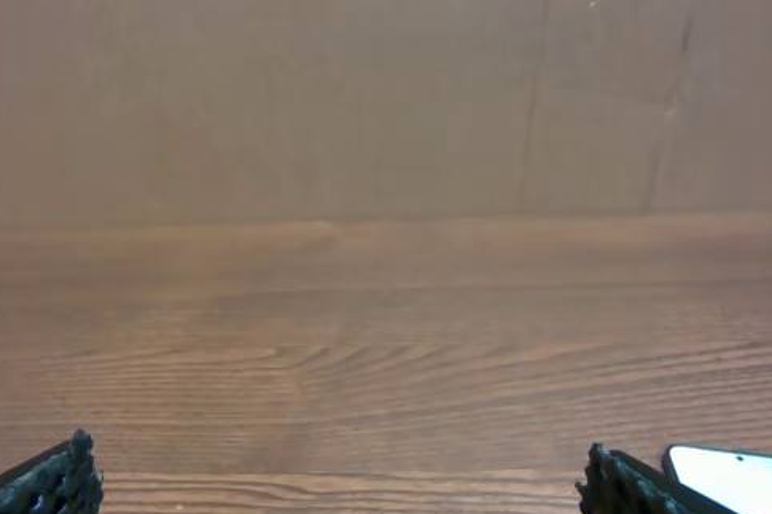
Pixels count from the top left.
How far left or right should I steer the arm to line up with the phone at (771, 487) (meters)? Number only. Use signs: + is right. +0.224
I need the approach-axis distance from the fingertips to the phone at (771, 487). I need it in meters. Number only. 0.125
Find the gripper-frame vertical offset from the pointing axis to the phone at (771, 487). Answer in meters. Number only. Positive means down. +0.140
